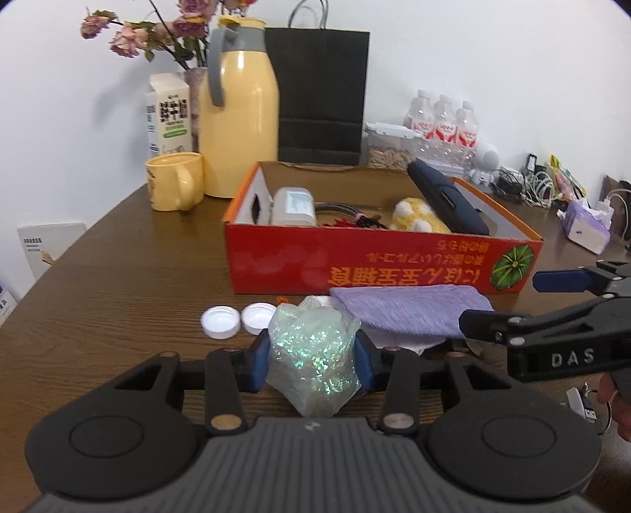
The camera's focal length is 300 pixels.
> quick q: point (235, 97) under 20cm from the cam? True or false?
False
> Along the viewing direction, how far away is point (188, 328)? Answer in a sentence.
The distance from the camera to point (188, 328) comes out to 22.2cm.
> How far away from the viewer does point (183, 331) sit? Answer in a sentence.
From where the picture was taken, point (183, 331) is about 21.8cm away.
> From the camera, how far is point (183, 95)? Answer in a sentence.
Point (183, 95) has a depth from the camera of 45.9cm.
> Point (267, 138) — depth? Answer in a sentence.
The camera is separated from point (267, 138) by 45.6cm.
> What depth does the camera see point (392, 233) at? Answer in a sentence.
The distance between the lens and point (392, 233) is 23.3cm.
